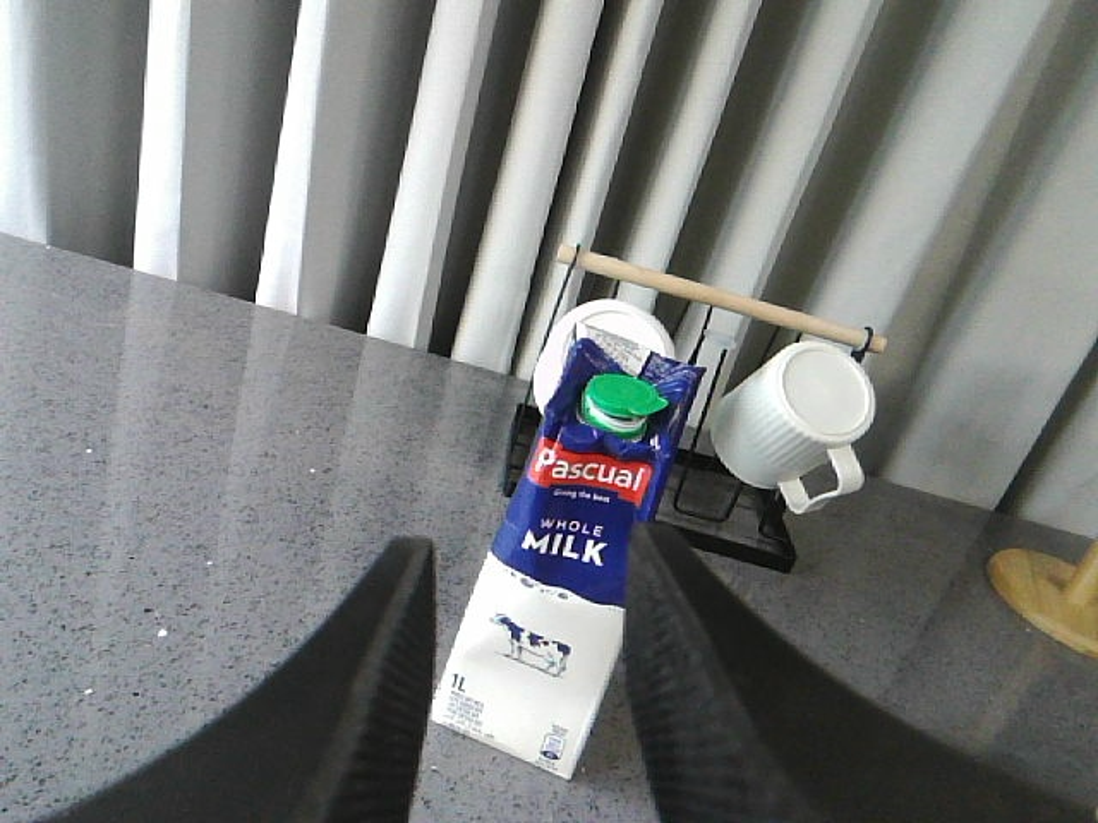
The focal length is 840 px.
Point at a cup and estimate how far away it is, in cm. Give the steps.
Location: (795, 419)
Edges: (745, 481), (869, 378)
Apparent span = sqrt((869 - 745)^2 + (481 - 378)^2) = 161 px
Actual span: about 11.7 cm
Depth = focal length * actual span / apparent span = 840 * 11.7 / 161 = 61.0 cm
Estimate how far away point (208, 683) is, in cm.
40.5
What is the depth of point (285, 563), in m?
0.491
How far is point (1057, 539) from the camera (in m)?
0.820
